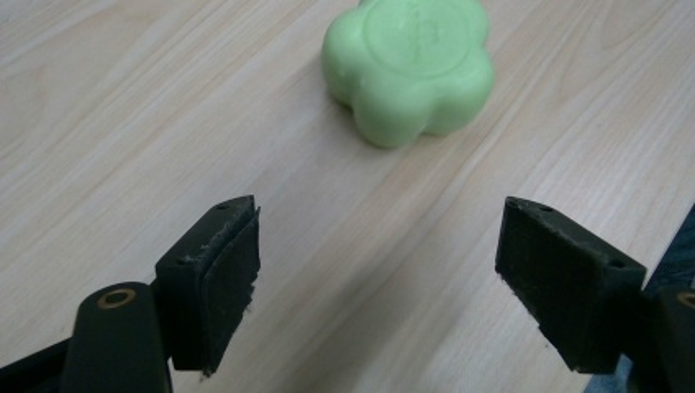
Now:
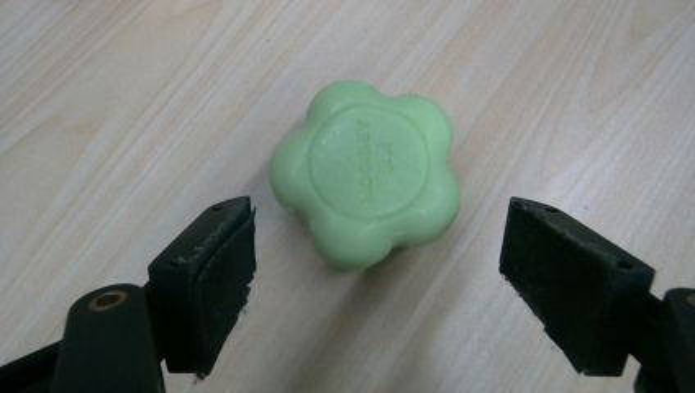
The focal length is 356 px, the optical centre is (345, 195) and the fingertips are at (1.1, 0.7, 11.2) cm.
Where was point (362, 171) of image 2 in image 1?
[411, 39]
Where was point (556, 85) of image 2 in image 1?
[574, 24]
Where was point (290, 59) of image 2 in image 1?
out of view
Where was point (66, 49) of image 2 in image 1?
out of view
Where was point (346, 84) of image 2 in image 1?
out of view
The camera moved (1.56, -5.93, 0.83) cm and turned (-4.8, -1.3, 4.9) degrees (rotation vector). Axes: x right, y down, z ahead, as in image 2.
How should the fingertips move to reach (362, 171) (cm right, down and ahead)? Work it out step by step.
Same point in image 1: (411, 39)
Lens distortion: small
Without the rotation = (411, 39) rotated by (4.8, 1.3, -4.9) degrees = (407, -4)
Parallax in y = -4 - 171 = -175 px
Pixels from centre = -4 - 195 = -199 px
Depth = (focal length * move down - pixels from centre * move ahead) / parallax = (356 * (-5.93) - (-199) * 0.83) / (-175) = (-2111.08 - (-165.17)) / (-175) = -1945.91 / (-175) = 11.1 cm
Right of the camera = (x - centre x) * depth / focal length = (362 - 345) * 11.1 / 356 = 0.5 cm
Down from the camera = (y - centre y) * depth / focal length = (171 - 195) * 11.1 / 356 = -0.7 cm
From the fingertips = (right, down, depth) - fingertips = (0.5, -0.7, 11.1) - (1.1, 0.7, 11.2) = (-0.6, -1.4, -0.1) cm
Would the fingertips close on that exact spot? maybe
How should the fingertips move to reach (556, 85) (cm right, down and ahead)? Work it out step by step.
Same point in image 1: (574, 24)
Lens distortion: small
Without the rotation = (574, 24) rotated by (4.8, 1.3, -4.9) degrees = (579, -38)
Parallax in y = -38 - 85 = -123 px
Pixels from centre = -38 - 195 = -233 px
Depth = (focal length * move down - pixels from centre * move ahead) / parallax = (356 * (-5.93) - (-233) * 0.83) / (-123) = (-2111.08 - (-193.39)) / (-123) = -1917.69 / (-123) = 15.6 cm
Right of the camera = (x - centre x) * depth / focal length = (556 - 345) * 15.6 / 356 = 9.2 cm
Down from the camera = (y - centre y) * depth / focal length = (85 - 195) * 15.6 / 356 = -4.8 cm
From the fingertips = (right, down, depth) - fingertips = (9.2, -4.8, 15.6) - (1.1, 0.7, 11.2) = (8.1, -5.5, 4.4) cm
Would the fingertips close on that exact spot? no
